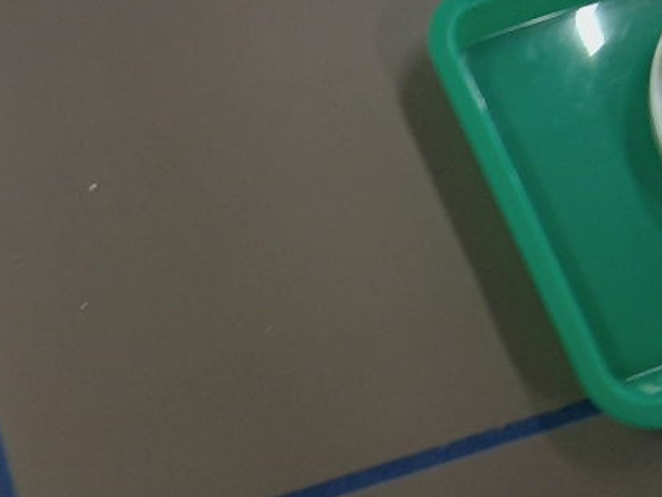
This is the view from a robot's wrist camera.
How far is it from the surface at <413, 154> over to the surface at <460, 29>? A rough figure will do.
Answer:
about 8 centimetres
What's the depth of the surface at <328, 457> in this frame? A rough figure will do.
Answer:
about 40 centimetres
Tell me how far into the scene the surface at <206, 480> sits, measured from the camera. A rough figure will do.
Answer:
about 40 centimetres
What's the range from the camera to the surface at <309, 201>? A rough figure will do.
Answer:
about 43 centimetres
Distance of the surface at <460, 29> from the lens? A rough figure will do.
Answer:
about 42 centimetres
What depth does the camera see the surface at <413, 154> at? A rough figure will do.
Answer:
about 44 centimetres
